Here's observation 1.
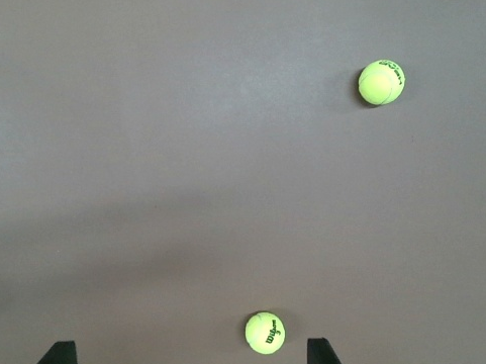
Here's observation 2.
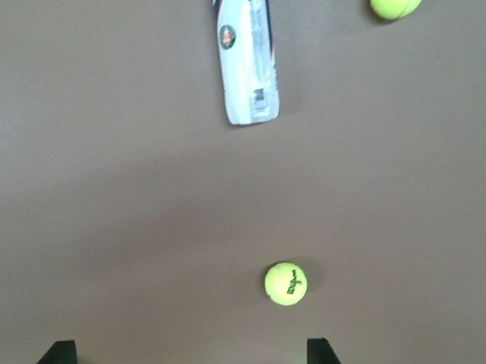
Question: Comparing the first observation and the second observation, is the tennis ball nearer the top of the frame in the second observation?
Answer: No.

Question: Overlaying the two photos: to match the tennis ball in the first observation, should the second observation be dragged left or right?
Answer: Right.

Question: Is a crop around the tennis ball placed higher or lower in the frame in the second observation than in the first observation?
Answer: Lower.

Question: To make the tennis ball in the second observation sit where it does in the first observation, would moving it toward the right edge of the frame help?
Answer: Yes.

